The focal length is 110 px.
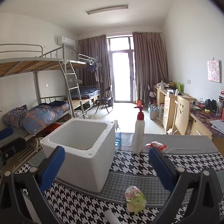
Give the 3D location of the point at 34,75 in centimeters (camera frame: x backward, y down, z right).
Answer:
(-197.6, -92.4, -187.4)

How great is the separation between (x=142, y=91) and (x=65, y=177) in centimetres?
362.1

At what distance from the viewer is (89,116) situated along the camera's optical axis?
2.846 meters

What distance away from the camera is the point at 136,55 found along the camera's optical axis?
3256mm

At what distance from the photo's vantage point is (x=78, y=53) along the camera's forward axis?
11.937 ft

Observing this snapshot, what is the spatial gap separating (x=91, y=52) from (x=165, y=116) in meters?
3.392

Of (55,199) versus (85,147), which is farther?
(85,147)

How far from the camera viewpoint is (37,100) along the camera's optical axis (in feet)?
7.020

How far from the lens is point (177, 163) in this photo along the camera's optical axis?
32.1cm

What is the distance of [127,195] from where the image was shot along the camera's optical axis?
0.223 meters

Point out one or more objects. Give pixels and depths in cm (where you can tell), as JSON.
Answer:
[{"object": "small blue bottle", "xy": [117, 136]}, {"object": "white foam box", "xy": [82, 151], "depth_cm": 20.4}, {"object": "houndstooth table", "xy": [141, 165], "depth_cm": 34.5}, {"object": "white roll", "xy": [115, 217]}, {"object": "red packet", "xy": [157, 145]}]

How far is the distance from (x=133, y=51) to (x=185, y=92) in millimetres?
2414

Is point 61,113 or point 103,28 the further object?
point 103,28

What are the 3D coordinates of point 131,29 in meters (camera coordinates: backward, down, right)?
(-2.932, -3.033, 0.749)

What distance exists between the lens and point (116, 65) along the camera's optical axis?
12.095 ft

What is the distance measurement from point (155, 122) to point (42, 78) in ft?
10.130

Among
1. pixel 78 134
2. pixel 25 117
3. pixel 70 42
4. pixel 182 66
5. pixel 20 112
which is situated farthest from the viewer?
pixel 70 42

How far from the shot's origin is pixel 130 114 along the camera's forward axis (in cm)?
290.5
